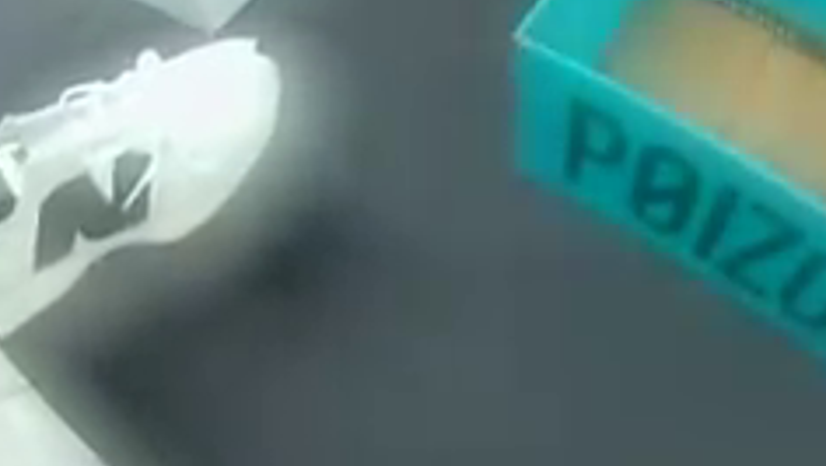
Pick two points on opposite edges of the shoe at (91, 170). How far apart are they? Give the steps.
True size ≈ 11.0 cm
Opposite edges: (55, 103), (132, 245)
Size in pixels = √((132 - 55)² + (245 - 103)²) = 162 px
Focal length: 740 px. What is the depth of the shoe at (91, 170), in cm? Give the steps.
Distance = focal length · true size / size in pixels = 740 · 11.0 / 162 = 50.2 cm
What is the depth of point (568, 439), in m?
0.505
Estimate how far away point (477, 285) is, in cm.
57.1
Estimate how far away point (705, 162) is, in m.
0.424
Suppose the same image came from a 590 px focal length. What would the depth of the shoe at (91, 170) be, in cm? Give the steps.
Distance = focal length · true size / size in pixels = 590 · 11.0 / 162 = 40.1 cm
